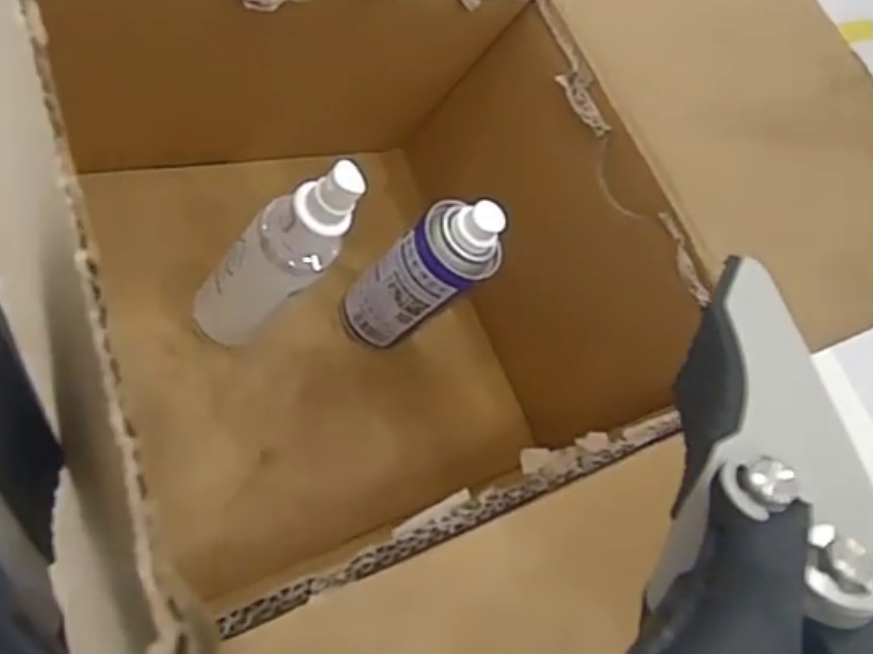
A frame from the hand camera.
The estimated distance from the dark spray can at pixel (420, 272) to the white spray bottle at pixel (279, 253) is 8 cm.
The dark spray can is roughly 4 cm across.
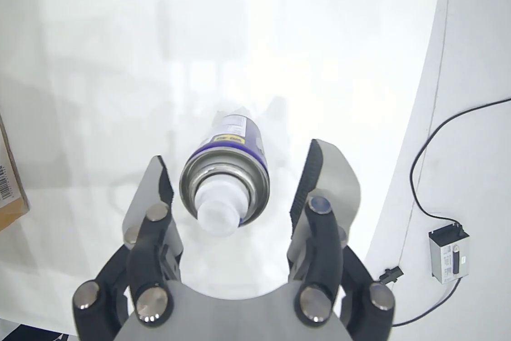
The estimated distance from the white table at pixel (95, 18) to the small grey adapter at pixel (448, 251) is 121 cm.
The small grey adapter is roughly 14 cm across.
